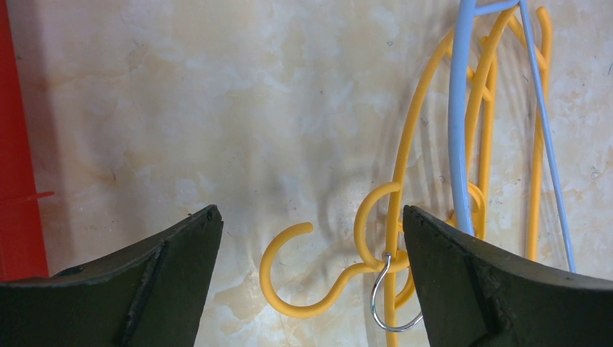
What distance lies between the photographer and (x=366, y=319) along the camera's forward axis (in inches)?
9.04

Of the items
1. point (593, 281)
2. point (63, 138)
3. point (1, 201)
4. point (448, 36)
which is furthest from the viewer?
point (448, 36)

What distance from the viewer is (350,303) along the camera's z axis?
0.740 feet

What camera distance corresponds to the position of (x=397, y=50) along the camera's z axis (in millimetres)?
226

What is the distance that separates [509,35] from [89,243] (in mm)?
337

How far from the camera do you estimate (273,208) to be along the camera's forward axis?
20.7 centimetres

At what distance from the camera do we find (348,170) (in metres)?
0.220

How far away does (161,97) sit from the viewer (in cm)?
18.5

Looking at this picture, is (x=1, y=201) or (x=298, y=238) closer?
(x=1, y=201)

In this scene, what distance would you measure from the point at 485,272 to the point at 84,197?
7.89 inches

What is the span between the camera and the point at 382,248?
9.05 inches

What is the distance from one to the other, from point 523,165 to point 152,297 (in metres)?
0.288

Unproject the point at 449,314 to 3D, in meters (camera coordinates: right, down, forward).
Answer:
(0.044, 0.044, 0.098)

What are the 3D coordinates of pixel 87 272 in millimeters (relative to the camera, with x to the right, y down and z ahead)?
(-54, 24, 74)

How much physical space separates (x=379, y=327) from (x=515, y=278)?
0.190 metres

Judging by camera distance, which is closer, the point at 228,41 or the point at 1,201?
the point at 1,201

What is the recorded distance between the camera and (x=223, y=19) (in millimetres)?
193
